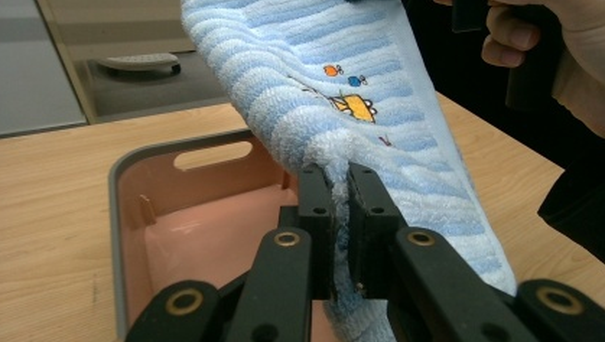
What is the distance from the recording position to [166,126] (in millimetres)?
475

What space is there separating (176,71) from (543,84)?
194.0 centimetres

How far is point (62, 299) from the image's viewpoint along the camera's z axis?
270 millimetres

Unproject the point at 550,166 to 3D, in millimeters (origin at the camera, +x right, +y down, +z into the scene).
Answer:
(400, -7, 502)

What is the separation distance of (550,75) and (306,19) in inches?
6.30

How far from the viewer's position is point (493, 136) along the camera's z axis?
21.80 inches

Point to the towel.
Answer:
(399, 134)

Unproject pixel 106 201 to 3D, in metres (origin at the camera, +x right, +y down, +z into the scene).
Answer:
(-0.225, 0.035, 0.356)

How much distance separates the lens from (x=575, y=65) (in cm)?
18.7

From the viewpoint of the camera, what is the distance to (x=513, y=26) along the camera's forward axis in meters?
0.190

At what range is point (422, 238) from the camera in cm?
7.1

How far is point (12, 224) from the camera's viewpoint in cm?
32.0

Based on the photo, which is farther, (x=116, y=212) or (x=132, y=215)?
(x=132, y=215)

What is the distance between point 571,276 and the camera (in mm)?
345

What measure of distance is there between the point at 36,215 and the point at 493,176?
23.01 inches

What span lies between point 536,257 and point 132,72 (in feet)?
6.505

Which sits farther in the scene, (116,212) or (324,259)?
(116,212)

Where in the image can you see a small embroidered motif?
[350,107]
